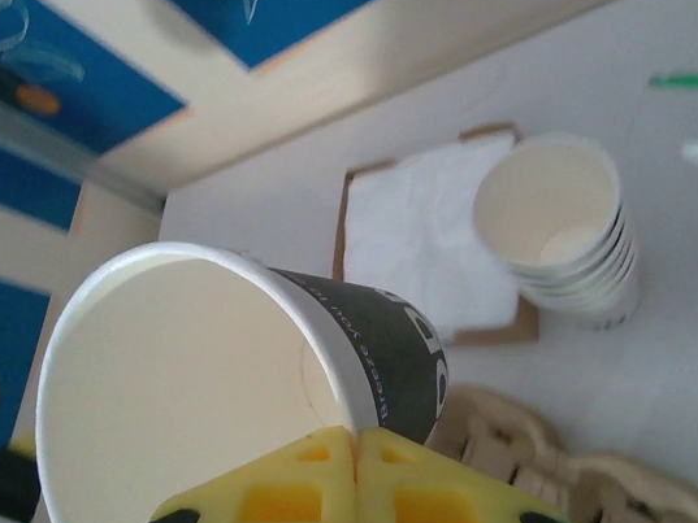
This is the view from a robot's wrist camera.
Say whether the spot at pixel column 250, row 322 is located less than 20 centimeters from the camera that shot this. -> Yes
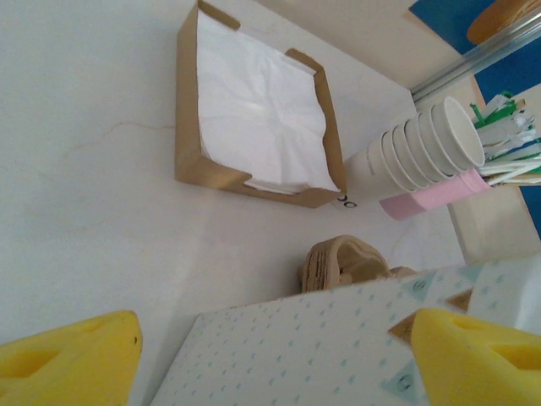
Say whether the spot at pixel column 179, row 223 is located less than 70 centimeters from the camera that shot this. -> Yes
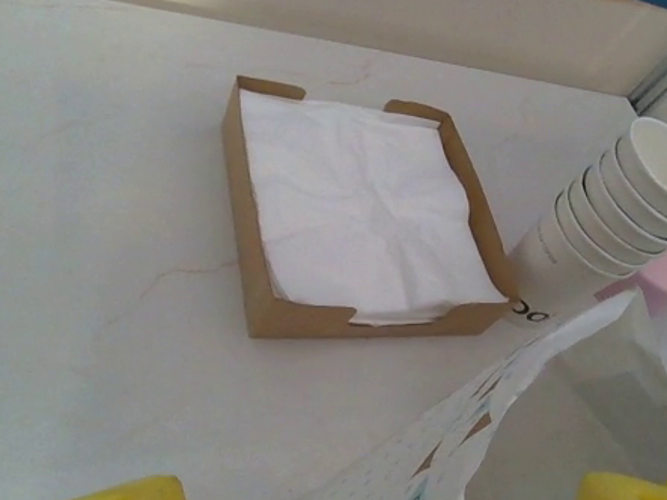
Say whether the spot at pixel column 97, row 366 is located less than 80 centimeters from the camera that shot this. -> Yes
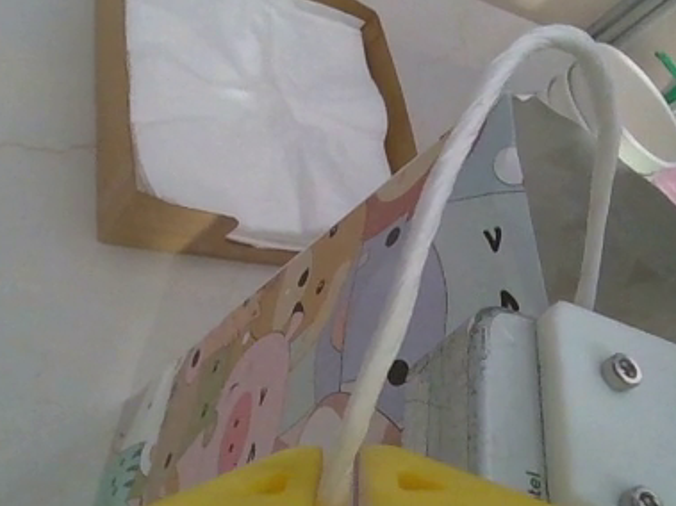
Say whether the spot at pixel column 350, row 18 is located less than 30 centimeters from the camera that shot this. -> No
